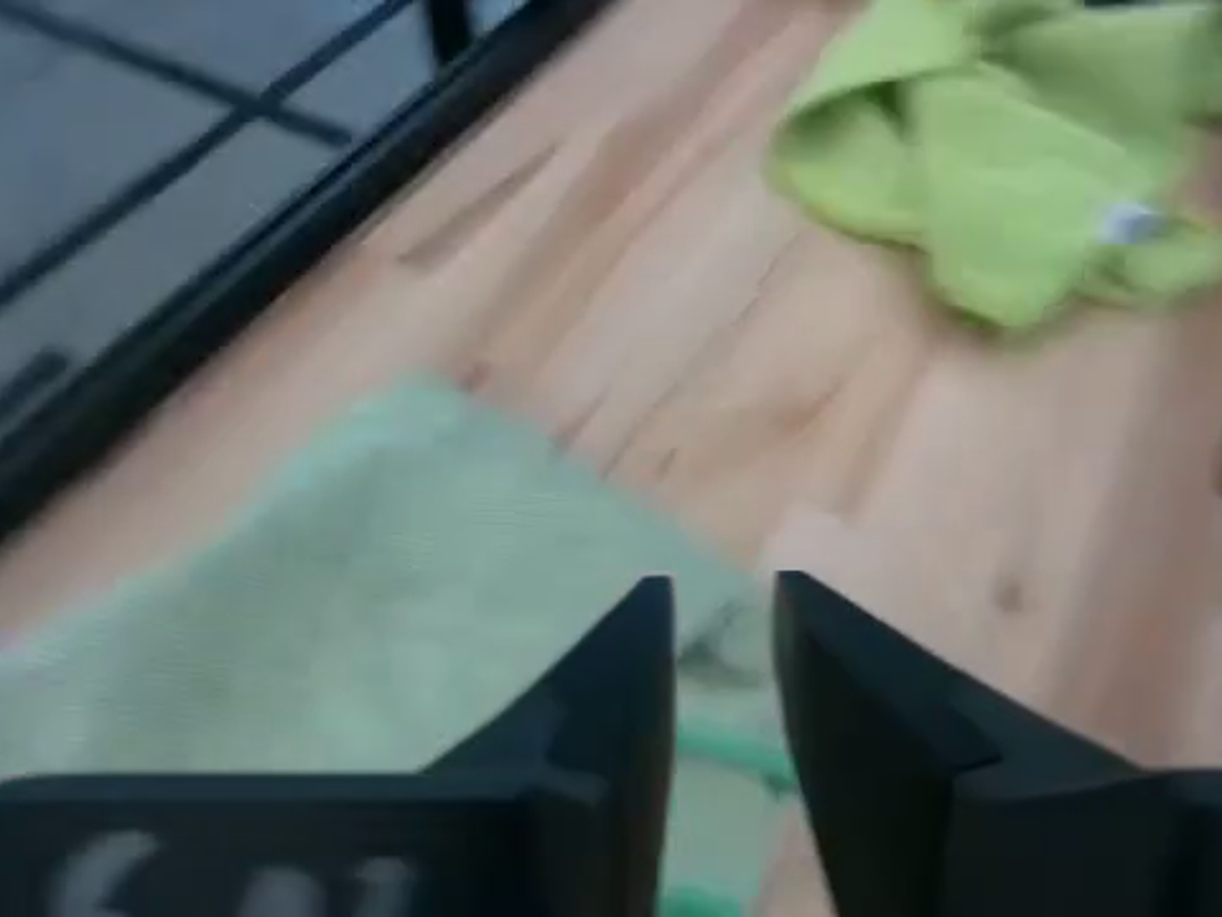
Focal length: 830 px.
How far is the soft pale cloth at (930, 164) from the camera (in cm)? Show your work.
Physical size ≈ 18.1 cm
Opposite edges: (770, 164), (1185, 164)
Apparent size = 1185 - 770 = 415 px
Depth = focal length · physical size / apparent size = 830 · 18.1 / 415 = 36.2 cm
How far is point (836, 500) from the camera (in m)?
0.278
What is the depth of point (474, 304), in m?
0.335
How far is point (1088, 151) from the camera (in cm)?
33.2
